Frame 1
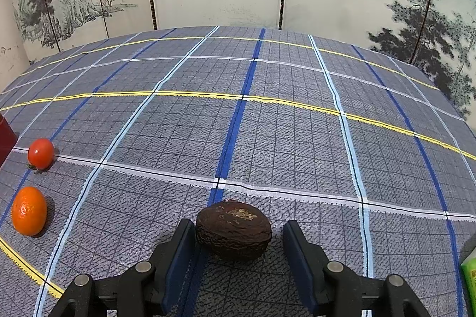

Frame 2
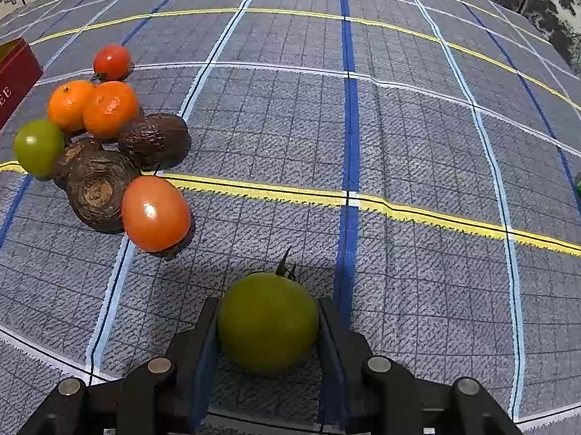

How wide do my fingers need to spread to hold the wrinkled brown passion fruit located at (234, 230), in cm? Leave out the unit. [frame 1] 4
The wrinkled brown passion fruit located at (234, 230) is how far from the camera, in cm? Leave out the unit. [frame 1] 10
